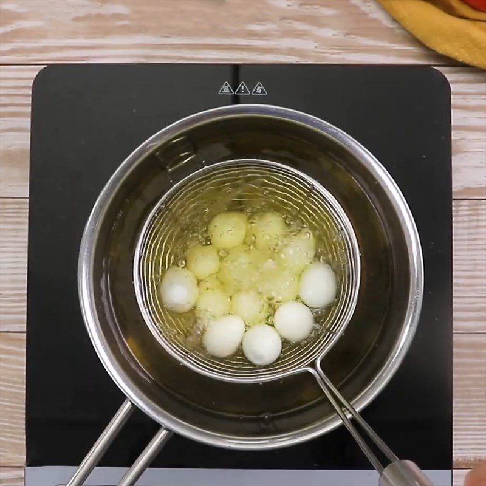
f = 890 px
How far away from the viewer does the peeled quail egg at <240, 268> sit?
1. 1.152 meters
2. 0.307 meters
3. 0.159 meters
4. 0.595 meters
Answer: 4.
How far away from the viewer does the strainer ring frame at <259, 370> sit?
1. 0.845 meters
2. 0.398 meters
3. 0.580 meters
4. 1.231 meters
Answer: 3.
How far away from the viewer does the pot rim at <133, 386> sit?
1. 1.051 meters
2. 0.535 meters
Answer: 2.
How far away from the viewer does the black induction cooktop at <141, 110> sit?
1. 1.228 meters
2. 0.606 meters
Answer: 2.
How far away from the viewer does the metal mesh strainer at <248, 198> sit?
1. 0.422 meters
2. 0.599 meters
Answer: 2.
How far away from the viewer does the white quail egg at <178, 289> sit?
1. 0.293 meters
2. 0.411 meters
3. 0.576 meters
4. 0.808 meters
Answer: 3.
